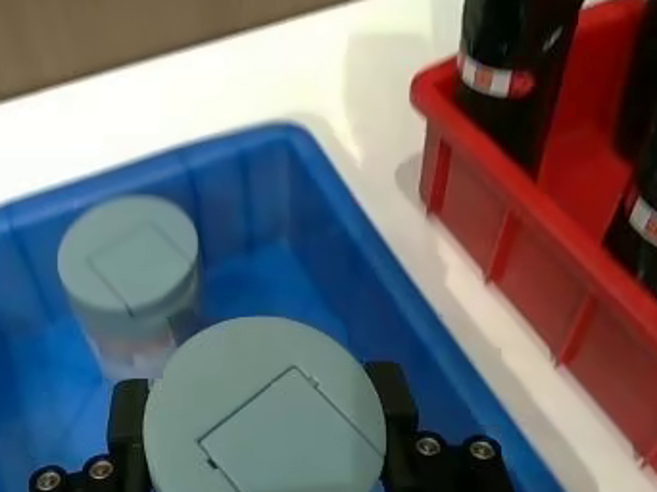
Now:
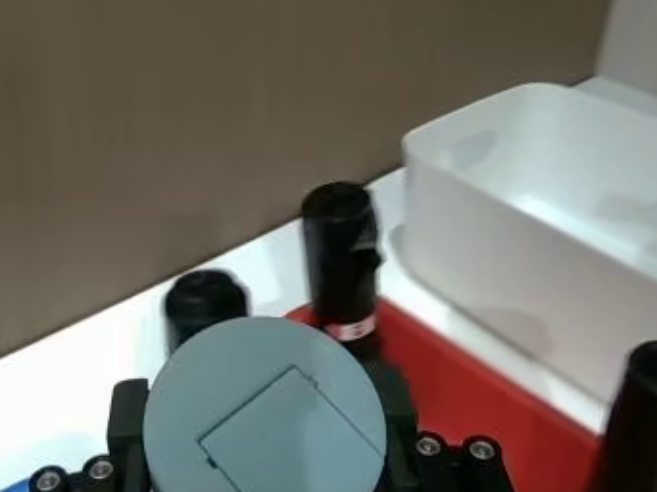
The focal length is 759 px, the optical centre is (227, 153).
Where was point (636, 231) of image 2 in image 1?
out of view
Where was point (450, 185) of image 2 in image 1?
out of view
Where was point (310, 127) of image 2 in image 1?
out of view
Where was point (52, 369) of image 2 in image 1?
[293, 52]
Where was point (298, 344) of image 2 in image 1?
moved
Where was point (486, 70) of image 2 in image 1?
out of view
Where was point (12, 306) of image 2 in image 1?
out of view
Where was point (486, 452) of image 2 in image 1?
on the gripper
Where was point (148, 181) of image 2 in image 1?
out of view
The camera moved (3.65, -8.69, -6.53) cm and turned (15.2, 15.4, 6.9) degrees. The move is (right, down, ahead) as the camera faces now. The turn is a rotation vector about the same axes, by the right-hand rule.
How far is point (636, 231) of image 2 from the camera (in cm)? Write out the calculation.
Match in image 1: out of view, so can't triangulate
Depth by eye ≈ 63.4 cm
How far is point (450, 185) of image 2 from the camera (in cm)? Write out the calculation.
Match in image 1: out of view, so can't triangulate
Depth by eye ≈ 53.7 cm
